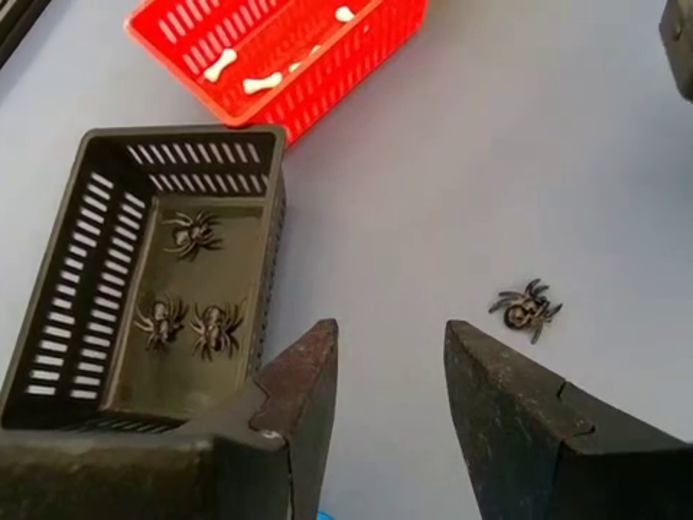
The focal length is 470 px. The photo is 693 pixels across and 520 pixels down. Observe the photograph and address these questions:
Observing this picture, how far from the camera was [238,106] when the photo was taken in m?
0.296

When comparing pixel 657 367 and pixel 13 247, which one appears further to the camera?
pixel 13 247

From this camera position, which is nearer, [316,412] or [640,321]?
[316,412]

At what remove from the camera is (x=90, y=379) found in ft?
0.782

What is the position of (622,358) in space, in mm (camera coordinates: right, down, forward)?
(126, 45, 214)

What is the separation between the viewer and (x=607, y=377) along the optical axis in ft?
0.698

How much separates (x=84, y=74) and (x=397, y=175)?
250 millimetres

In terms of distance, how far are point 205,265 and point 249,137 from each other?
0.079 metres

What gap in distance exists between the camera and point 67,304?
0.745 feet

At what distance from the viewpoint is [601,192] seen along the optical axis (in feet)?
0.793

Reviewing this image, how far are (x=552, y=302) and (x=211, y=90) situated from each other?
240 millimetres

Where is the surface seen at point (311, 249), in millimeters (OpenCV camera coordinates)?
(-20, -6, 259)

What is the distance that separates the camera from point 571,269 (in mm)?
231

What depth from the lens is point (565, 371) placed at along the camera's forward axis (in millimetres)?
217

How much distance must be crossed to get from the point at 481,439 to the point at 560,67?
0.255m

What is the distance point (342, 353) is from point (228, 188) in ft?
0.371

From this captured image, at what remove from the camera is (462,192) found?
0.254m

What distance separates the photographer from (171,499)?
0.036 metres

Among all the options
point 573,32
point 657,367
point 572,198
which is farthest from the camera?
point 573,32

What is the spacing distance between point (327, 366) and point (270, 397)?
1.8 cm

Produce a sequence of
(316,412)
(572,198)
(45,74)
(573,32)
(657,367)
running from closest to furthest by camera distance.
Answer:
(316,412) → (657,367) → (572,198) → (573,32) → (45,74)

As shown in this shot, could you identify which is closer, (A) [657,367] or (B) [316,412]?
(B) [316,412]

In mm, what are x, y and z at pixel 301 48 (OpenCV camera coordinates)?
(-30, -138, 304)
